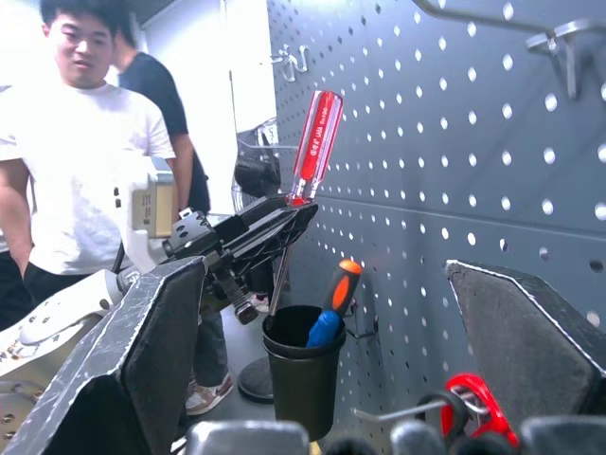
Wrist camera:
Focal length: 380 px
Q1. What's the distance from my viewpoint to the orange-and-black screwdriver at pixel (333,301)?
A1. 36.6 cm.

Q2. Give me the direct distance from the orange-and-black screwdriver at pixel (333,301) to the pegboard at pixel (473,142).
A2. 20.0 cm.

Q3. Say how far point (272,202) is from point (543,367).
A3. 22.8 cm.

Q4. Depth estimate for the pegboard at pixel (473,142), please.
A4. 22.7 cm.

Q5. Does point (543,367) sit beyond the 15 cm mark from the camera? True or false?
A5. False.

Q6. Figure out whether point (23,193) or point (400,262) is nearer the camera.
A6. Point (400,262).

